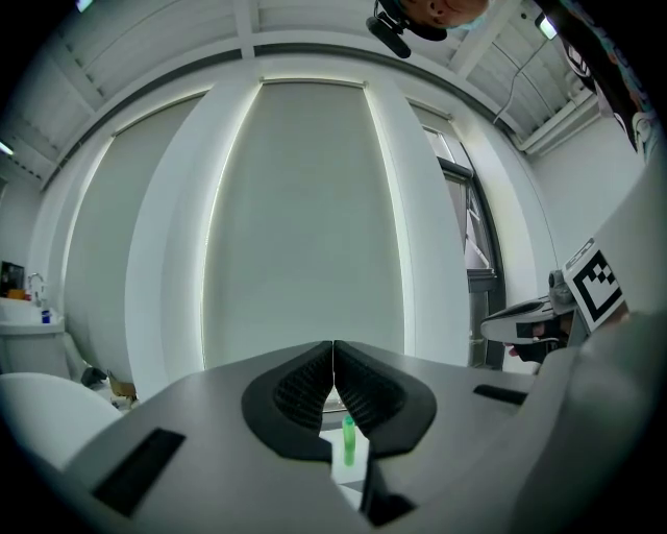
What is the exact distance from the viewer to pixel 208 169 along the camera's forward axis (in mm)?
488

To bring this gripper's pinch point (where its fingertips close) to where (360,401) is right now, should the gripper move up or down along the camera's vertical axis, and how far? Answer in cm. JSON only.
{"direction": "down", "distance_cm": 2.7}

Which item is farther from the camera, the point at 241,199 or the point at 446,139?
the point at 446,139

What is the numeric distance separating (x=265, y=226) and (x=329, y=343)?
1.861 feet

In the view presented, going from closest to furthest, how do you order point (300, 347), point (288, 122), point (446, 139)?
point (300, 347), point (288, 122), point (446, 139)

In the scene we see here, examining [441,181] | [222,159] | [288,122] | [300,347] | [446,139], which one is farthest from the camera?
[446,139]

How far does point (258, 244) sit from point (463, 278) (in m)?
0.717

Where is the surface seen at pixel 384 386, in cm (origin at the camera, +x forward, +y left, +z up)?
(6.2, -2.4, -5.7)

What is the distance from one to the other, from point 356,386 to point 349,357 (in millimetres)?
18

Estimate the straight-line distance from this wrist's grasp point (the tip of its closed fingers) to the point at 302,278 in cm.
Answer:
46.0

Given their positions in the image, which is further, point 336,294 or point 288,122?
point 288,122

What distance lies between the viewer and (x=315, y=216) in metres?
0.594

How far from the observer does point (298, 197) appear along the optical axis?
59.8cm

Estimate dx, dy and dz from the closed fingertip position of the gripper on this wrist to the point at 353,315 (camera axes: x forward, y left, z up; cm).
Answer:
(44.8, -6.9, -12.7)

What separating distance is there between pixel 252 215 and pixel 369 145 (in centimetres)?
67.7

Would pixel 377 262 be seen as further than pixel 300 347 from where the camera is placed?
Yes

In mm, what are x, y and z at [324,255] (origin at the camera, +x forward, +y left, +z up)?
(577, 30, 42)

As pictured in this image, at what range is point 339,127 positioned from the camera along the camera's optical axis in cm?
68.9

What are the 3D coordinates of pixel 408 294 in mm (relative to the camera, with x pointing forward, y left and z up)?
(578, -295, -112)

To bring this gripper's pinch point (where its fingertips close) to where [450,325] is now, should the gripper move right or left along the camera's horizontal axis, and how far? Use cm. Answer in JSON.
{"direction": "right", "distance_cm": 35.3}

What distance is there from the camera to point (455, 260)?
42.9 centimetres

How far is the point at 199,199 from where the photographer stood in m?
0.471

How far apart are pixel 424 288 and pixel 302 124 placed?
3.206 feet

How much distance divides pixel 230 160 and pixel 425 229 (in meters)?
0.896

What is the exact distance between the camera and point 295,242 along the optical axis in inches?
22.45

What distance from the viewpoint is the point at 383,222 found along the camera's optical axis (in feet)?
2.061

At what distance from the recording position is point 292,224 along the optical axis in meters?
0.579
